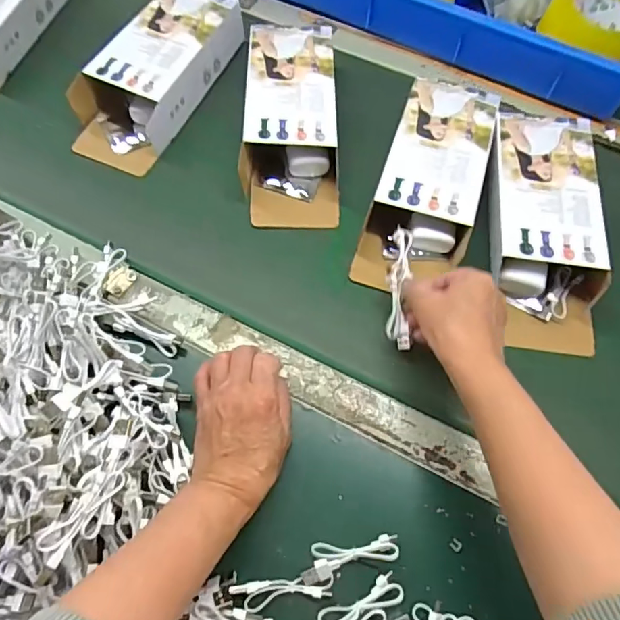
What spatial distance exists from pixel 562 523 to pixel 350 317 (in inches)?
9.57

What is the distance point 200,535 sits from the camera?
0.32 m

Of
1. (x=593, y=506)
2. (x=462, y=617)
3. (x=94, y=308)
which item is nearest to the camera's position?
(x=593, y=506)

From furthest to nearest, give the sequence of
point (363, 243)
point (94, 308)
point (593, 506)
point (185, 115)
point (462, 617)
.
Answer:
point (185, 115), point (363, 243), point (94, 308), point (462, 617), point (593, 506)

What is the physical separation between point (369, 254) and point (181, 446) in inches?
10.12

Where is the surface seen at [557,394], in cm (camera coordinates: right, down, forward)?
(27.4, 9.4, 55.4)

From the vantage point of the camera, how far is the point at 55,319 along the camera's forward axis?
406 mm

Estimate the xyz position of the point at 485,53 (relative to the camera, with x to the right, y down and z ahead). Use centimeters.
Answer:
(20.9, -30.6, 59.8)

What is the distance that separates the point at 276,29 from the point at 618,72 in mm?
385

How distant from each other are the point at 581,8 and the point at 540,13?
4.8cm

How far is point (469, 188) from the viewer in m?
0.49

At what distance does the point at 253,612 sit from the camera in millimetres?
357

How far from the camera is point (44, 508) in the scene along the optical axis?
12.80 inches

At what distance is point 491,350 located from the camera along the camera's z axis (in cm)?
35.5

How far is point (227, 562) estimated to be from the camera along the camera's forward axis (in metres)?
0.38

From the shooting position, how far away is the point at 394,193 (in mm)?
489

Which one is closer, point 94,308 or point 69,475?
point 69,475

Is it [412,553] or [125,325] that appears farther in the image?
[125,325]

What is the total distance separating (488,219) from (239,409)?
311mm

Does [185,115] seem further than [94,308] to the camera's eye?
Yes

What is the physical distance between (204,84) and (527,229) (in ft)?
1.32

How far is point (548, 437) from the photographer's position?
1.036 feet

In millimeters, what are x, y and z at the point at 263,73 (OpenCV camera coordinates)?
(-51, -262, 555)
